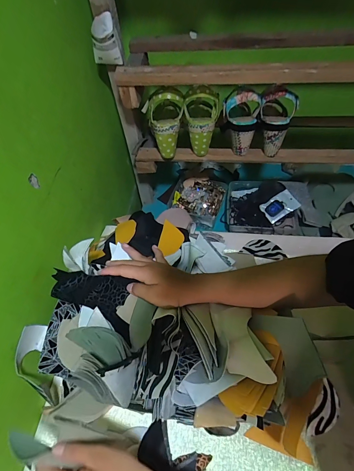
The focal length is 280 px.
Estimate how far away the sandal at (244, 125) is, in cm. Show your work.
Edges: (248, 88), (234, 154)
Actual size ≈ 15.9 cm
Size in the image = √((248 − 234)² + (154 − 88)²) = 67 px
Depth = focal length × actual size ÷ size in the image = 280 × 15.9 ÷ 67 = 66.4 cm
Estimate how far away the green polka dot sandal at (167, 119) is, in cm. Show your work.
Edges: (176, 89), (163, 159)
Actual size ≈ 16.9 cm
Size in the image = √((176 − 163)² + (159 − 89)²) = 71 px
Depth = focal length × actual size ÷ size in the image = 280 × 16.9 ÷ 71 = 66.6 cm
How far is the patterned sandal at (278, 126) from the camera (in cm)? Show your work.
Edges: (291, 91), (264, 154)
Actual size ≈ 15.8 cm
Size in the image = √((291 − 264)² + (154 − 91)²) = 69 px
Depth = focal length × actual size ÷ size in the image = 280 × 15.8 ÷ 69 = 64.1 cm
